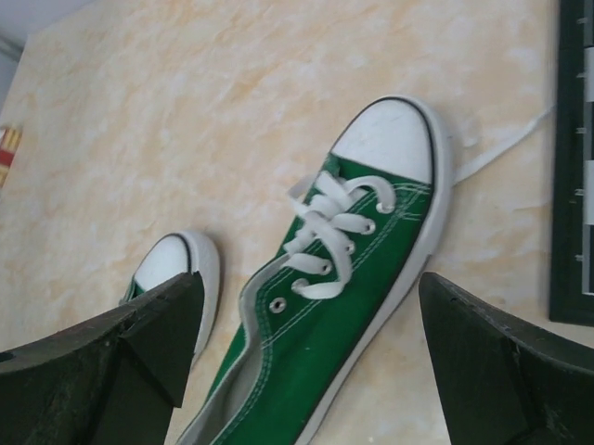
Input: Leave the rightmost of the two items and take the other. Which one gets taken, the white toe cap at x=385, y=139 or the shoe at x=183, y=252?
Output: the shoe
Input: Suppose a robot drags the shoe a little to the left. Relative to the image, is that away from the centre or toward the centre?
Output: away from the centre
Input: With a dark bar growing down from the image's top, would the white toe cap at x=385, y=139 stay uncovered longer than the shoe?
Output: no
